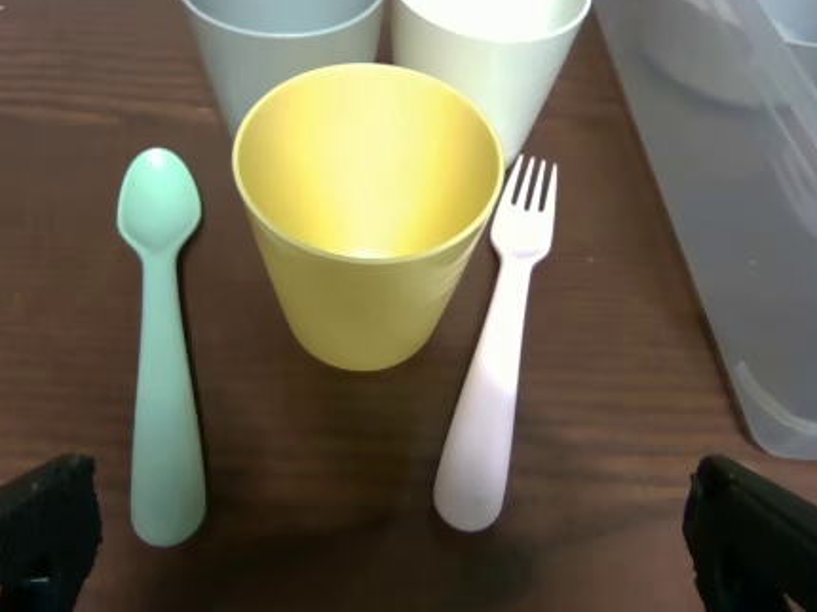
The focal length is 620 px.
Lining the jaws up with the yellow cup at column 365, row 149 requires a translation of 6 mm to the left and 18 mm up.
In gripper coordinates, the offset from the fingertips to the white cup at column 491, row 2 is 46 mm to the right, 60 mm up and 213 mm forward.
Relative to my fingers, the mint-green spoon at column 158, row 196 is on my left.
Counting only the direction the gripper points, the mint-green spoon is ahead of the jaw tips by 167 mm.
